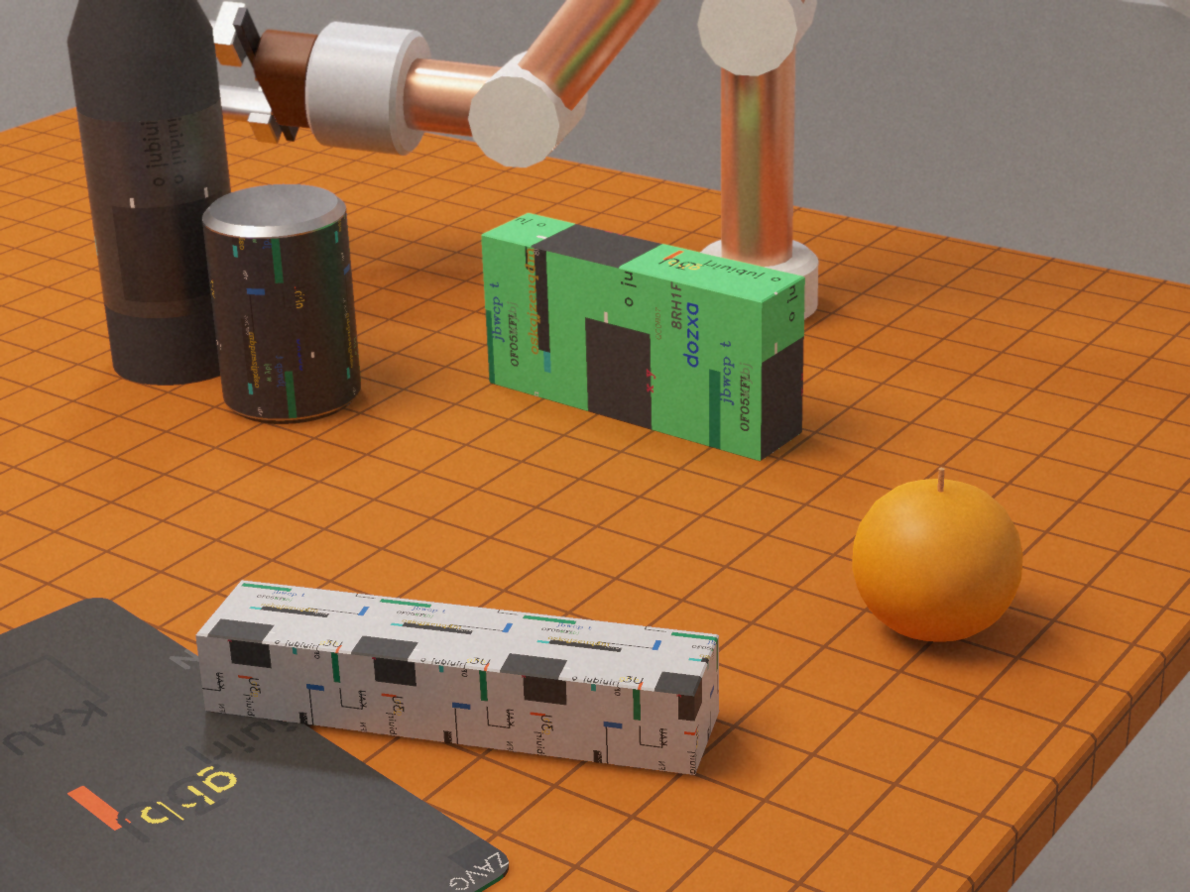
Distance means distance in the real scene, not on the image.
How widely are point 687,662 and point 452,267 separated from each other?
547mm

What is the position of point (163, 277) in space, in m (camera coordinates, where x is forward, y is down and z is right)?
(1.113, -0.091, -0.232)

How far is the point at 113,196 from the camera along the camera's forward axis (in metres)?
1.097

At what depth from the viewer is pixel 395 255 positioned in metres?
1.313

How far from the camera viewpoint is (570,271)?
1.065 m

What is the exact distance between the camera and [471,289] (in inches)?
49.46

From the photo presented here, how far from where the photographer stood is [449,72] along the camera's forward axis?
119.7 centimetres

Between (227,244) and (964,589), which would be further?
(227,244)

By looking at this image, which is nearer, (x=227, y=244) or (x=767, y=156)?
(x=227, y=244)

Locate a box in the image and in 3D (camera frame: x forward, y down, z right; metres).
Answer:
(463, 675), at (0.800, 0.089, -0.051)

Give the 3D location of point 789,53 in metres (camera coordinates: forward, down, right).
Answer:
(1.112, -0.211, 0.104)

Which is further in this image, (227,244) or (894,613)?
(227,244)

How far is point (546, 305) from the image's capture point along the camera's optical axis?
1.084 m

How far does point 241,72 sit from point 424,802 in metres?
4.146

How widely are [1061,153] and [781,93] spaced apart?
3054 millimetres

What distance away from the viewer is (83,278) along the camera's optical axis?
1.291 metres

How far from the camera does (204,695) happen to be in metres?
0.838

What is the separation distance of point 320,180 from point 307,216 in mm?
402
